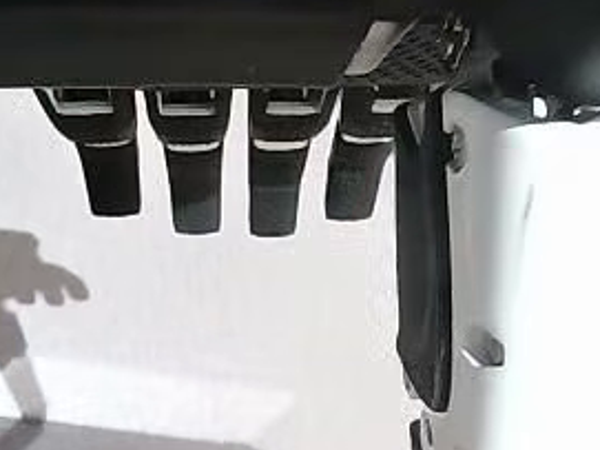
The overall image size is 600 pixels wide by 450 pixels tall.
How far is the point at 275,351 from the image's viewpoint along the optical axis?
0.698 meters

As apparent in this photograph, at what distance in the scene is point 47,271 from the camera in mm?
589

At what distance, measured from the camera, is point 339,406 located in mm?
730

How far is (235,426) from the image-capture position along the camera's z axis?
2.178 ft

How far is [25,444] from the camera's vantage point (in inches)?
21.97

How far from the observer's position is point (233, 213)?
2.269ft

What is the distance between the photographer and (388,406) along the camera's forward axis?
0.765 m

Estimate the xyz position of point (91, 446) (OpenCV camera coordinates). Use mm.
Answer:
(-177, 189, 588)

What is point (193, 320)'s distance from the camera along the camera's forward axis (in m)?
0.655

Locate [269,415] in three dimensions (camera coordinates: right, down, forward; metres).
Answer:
(-0.031, 0.185, 0.683)

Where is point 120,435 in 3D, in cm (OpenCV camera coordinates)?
(-15.6, 18.3, 60.3)

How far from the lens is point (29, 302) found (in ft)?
1.893
